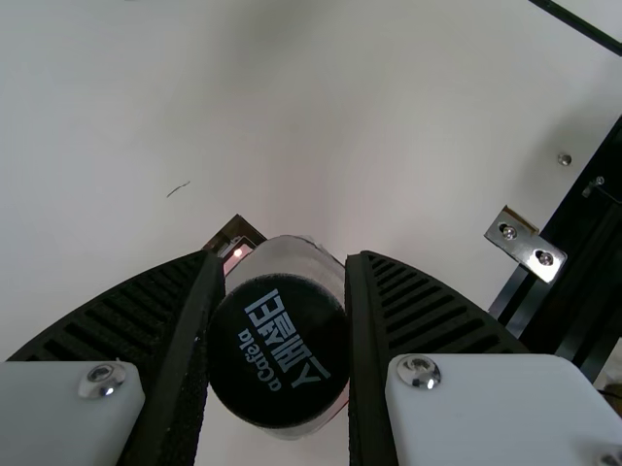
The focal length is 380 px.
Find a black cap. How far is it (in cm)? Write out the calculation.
Location: (277, 332)
Endpoints: (275, 275), (279, 427)
Size in pixels = √((279 − 275)² + (427 − 275)²) = 152 px
True size ≈ 4.1 cm
Depth = focal length × true size ÷ size in pixels = 380 × 4.1 ÷ 152 = 10.2 cm
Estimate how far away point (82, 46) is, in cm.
38.1
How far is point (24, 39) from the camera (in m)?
0.380
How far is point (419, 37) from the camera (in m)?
0.397
